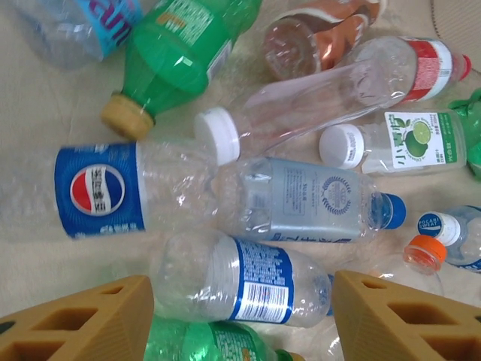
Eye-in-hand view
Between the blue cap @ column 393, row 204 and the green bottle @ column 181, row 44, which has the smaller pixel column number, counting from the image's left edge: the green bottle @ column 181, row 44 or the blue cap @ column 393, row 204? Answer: the green bottle
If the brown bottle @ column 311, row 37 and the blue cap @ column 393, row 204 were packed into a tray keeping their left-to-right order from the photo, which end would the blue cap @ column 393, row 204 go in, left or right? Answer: right
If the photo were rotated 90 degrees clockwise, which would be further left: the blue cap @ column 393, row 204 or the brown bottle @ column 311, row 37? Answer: the blue cap
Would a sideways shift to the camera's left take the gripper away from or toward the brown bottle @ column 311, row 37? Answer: away from
